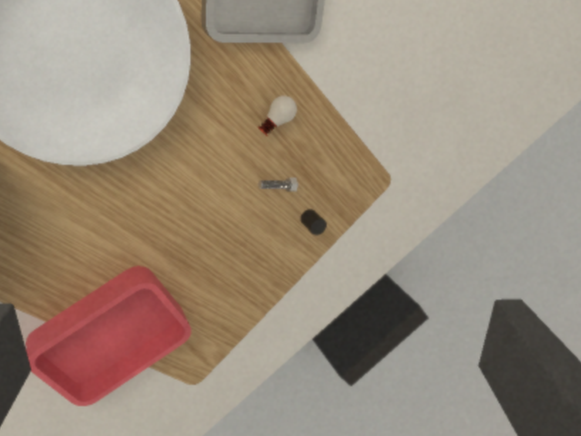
the bolt at pixel (286, 185) sideways distance from gripper:
right: 2.9 cm
the bolt at pixel (286, 185) depth value:
47.0 cm
sideways and up-down fingertip shift to the bowl at pixel (66, 44):
left: 12.6 cm and up: 2.4 cm
the tray at pixel (107, 337) vertical alignment error from the gripper axis, hand camera:
down: 23.7 cm
Euclidean distance to the bulb at pixel (279, 114) from fingertips:
32.8 cm
